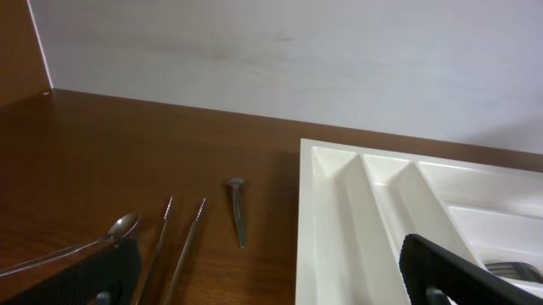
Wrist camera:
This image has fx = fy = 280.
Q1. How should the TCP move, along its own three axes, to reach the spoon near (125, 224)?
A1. 0.165 meters left, 0.135 meters down, 0.169 meters forward

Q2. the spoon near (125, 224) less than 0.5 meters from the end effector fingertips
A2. Yes

